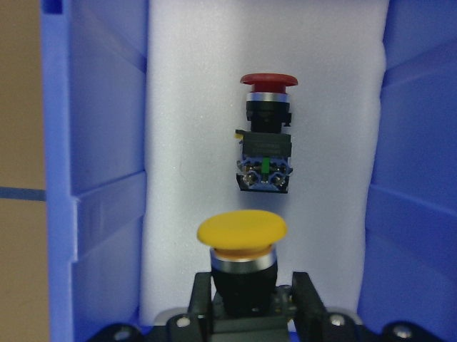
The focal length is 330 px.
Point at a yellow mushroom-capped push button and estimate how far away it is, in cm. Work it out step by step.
Pixel: (243, 229)
Endpoints: (199, 228), (286, 232)
Apparent size = sqrt((286 - 199)**2 + (232 - 228)**2) = 87 px
Physical size ~ 3.8 cm
Depth = focal length * physical size / apparent size = 330 * 3.8 / 87 = 14.4 cm
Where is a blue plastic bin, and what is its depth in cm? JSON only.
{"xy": [108, 179], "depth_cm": 18.5}
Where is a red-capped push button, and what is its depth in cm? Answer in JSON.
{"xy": [265, 139], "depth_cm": 21.7}
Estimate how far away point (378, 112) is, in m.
0.243
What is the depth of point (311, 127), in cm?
24.6
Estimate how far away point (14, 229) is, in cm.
28.8
